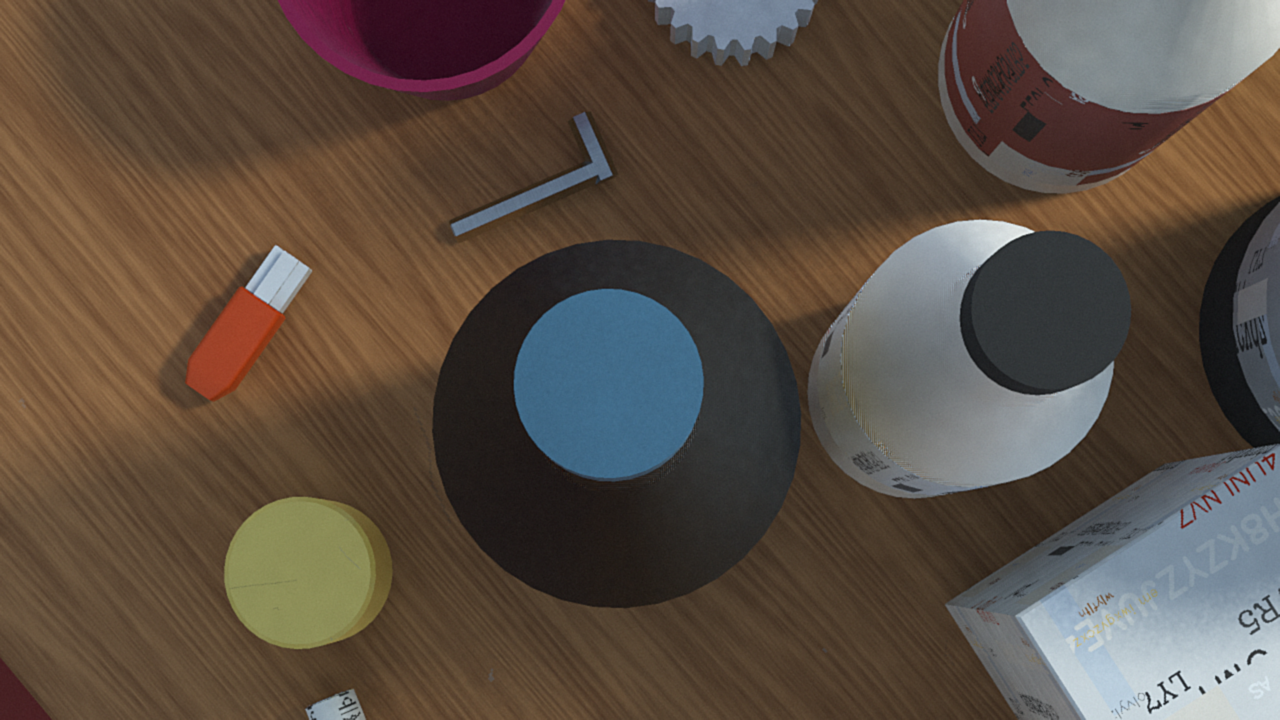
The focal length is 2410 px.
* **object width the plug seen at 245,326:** 1.6 cm
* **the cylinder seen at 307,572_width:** 4.7 cm
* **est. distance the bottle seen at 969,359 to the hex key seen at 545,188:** 23.1 cm
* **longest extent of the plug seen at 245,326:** 4.6 cm
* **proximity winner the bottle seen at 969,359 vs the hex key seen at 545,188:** the bottle
